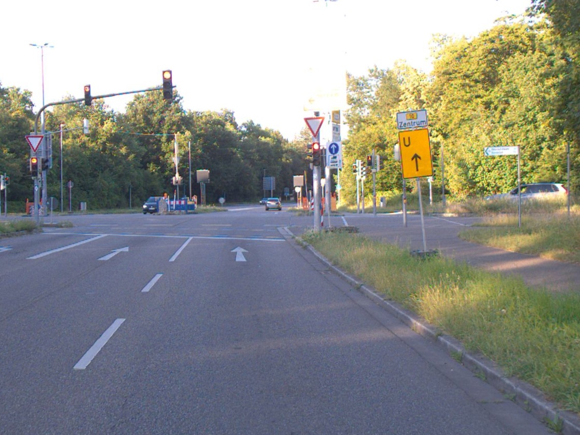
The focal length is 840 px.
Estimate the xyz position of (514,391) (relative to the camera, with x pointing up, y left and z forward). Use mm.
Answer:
(-1290, -1745, 6692)

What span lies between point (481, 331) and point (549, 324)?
2.21 ft

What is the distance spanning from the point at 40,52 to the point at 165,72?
141 feet

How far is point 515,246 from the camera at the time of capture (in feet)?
64.9

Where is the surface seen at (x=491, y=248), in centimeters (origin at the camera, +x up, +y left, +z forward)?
(-71, -476, 2019)

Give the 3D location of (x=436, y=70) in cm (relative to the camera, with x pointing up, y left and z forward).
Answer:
(1278, -1332, 7707)

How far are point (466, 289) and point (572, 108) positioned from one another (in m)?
8.20

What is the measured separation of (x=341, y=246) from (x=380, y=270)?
6.98 m

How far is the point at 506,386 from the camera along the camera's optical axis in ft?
22.5

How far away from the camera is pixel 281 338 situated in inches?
352

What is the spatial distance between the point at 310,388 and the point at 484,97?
7006cm

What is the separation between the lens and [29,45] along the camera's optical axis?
2844 inches

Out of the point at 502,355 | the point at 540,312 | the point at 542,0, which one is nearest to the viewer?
the point at 502,355

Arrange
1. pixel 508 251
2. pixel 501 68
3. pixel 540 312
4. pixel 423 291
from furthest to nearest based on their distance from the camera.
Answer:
1. pixel 501 68
2. pixel 508 251
3. pixel 423 291
4. pixel 540 312

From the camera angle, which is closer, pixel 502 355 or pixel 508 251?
pixel 502 355

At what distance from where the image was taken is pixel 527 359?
7117 millimetres

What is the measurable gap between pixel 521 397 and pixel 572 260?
1051 centimetres

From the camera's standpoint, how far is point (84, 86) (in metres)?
35.2

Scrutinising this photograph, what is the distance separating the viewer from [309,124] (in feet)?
99.1

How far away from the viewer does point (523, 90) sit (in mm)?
64764

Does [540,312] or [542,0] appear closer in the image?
[540,312]

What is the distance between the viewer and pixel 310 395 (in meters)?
6.49

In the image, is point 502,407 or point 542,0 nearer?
point 502,407
